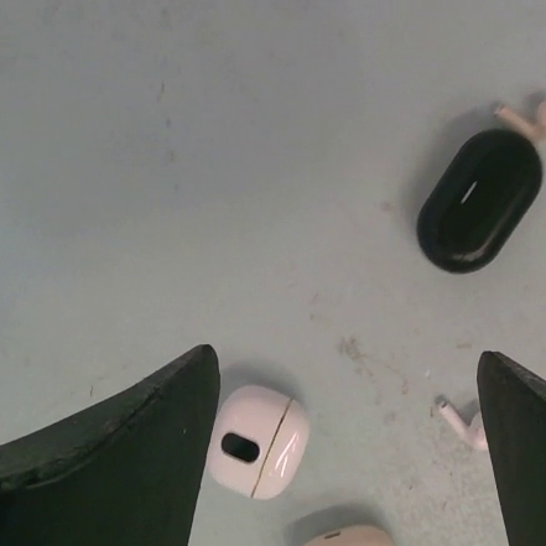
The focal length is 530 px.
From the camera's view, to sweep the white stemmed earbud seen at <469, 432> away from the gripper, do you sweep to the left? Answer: no
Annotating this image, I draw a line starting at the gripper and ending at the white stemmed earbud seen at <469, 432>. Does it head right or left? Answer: right
